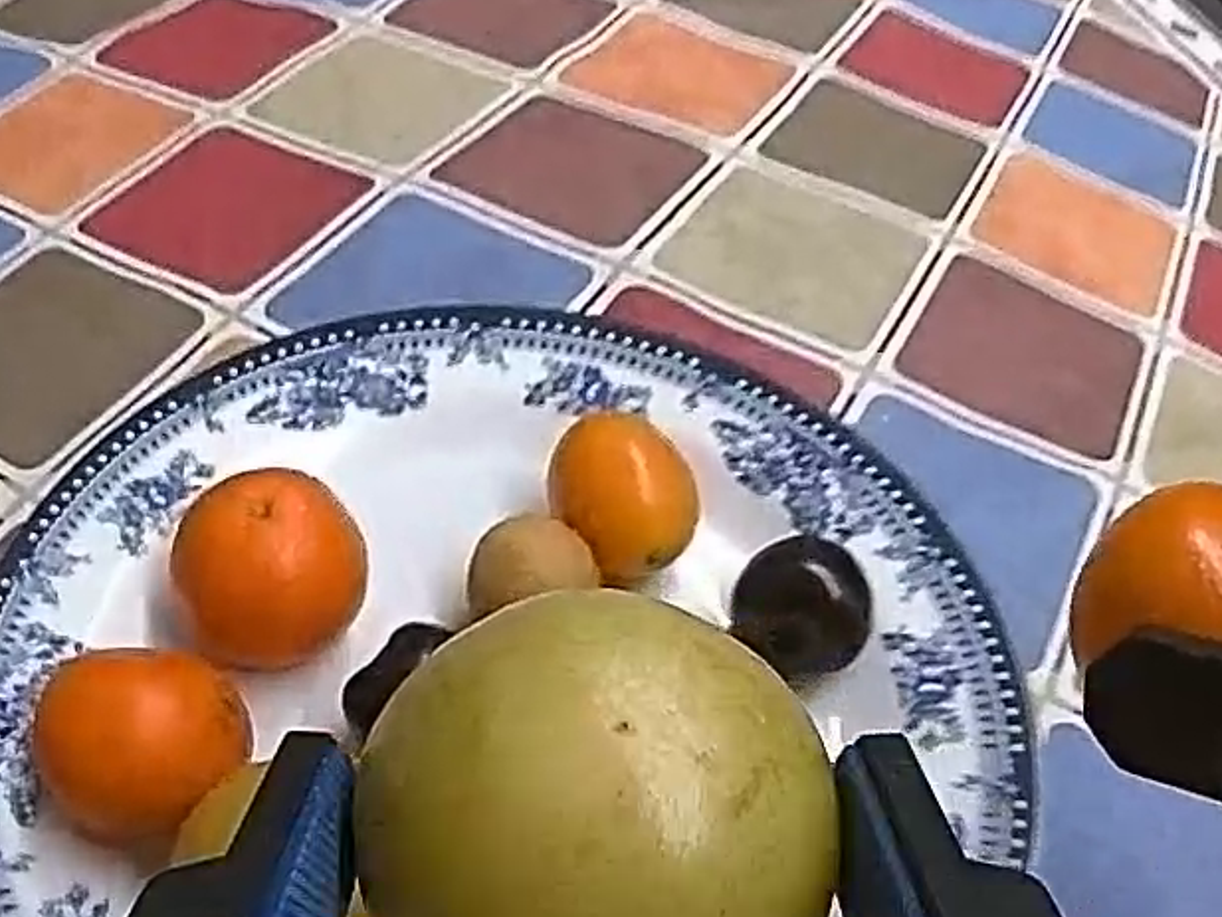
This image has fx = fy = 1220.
[request] What's the distance to the big green fruit from the camera position?
[reply] about 3.7 inches
[request] How wide is the small orange at 270,549 from the gripper's point of view?
[reply] about 1.5 inches
